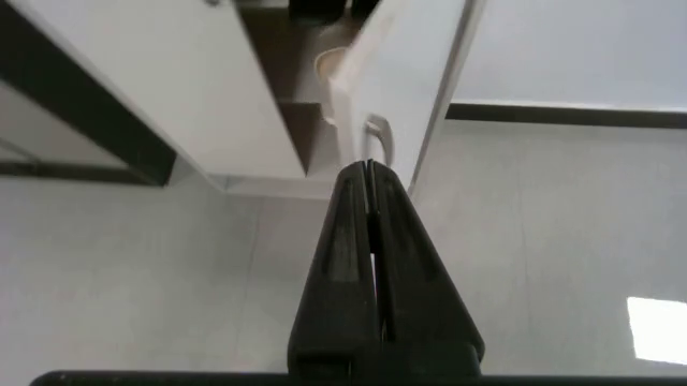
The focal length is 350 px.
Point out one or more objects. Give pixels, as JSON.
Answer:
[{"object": "black baseboard", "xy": [558, 110]}]

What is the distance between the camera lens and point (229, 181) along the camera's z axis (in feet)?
3.348

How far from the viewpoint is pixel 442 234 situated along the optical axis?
0.919 metres
